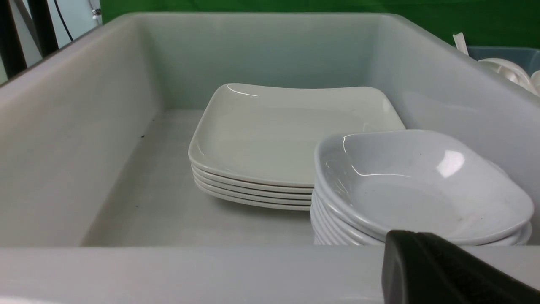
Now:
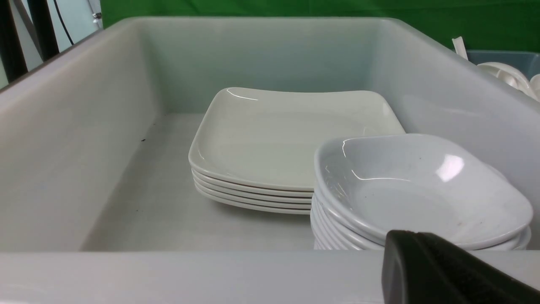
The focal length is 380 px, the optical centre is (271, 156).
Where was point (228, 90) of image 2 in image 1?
[227, 86]
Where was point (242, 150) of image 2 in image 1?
[242, 147]
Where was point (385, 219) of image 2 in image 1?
[385, 215]
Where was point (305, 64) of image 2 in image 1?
[305, 60]
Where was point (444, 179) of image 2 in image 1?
[445, 175]
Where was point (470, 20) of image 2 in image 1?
[471, 15]
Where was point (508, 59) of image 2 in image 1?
[509, 55]
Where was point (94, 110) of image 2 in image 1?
[93, 106]
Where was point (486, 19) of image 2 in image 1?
[487, 15]
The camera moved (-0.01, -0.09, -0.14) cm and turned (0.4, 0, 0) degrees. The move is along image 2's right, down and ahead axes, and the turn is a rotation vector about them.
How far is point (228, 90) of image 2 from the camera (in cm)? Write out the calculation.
Match in image 1: (227, 86)
Lens distortion: small
Corrected for the turn = (227, 86) rotated by (-0.4, 0, 0) degrees = (227, 89)
Shift in x = 227 − 228 = -1 px, too small to triangulate
Estimated depth ≈ 52.2 cm
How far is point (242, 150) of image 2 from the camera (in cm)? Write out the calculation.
Match in image 1: (242, 147)
Lens distortion: small
Corrected for the turn = (242, 147) rotated by (-0.4, 0, 0) degrees = (242, 150)
Shift in x = 242 − 242 = 0 px, too small to triangulate
Estimated depth ≈ 43.4 cm
